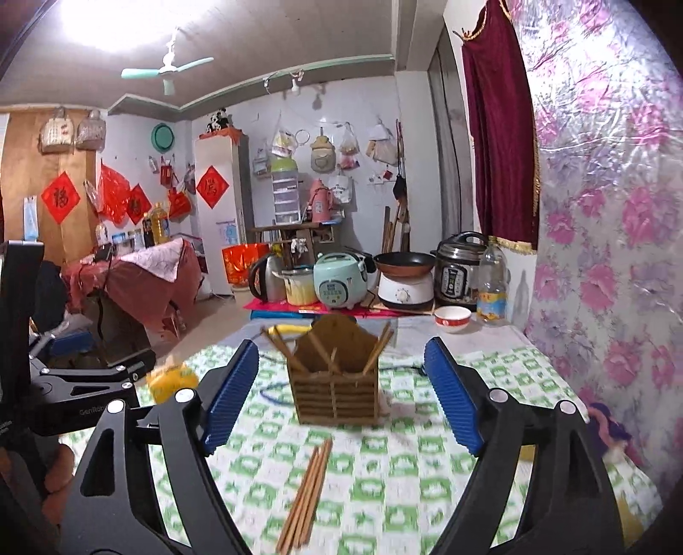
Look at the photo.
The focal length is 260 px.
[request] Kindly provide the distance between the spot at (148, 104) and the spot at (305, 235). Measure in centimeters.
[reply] 221.3 centimeters
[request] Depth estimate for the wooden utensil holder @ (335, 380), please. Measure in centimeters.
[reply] 38.7 centimeters
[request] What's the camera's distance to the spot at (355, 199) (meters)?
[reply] 2.487 meters
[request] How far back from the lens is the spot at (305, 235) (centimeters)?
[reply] 226.2 centimeters
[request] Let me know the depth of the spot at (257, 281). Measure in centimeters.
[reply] 119.5 centimeters
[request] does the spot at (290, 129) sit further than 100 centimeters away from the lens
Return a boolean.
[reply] true
